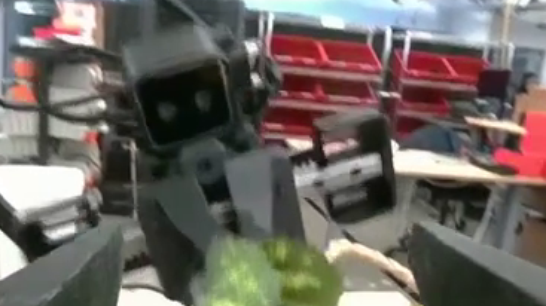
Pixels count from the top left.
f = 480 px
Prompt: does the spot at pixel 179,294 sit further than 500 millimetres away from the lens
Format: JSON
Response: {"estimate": false}

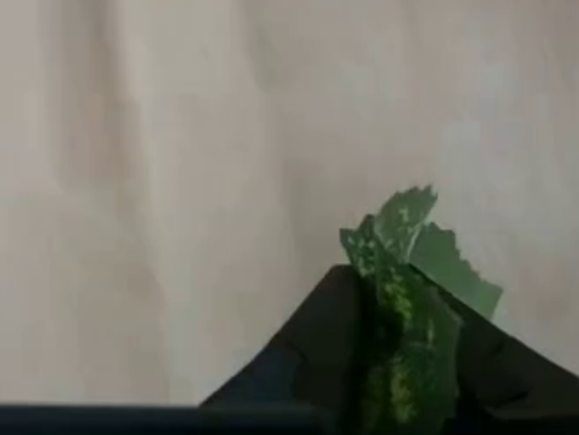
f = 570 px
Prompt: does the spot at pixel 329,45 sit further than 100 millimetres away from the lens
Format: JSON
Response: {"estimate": true}

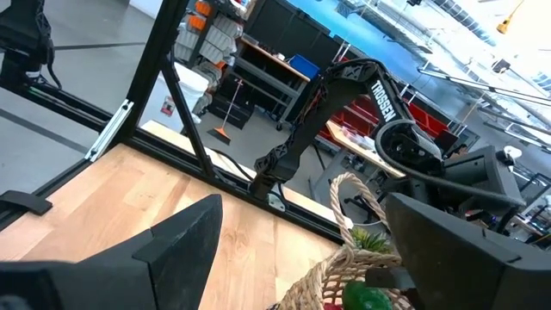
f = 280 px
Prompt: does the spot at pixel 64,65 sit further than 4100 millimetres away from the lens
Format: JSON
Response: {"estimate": false}

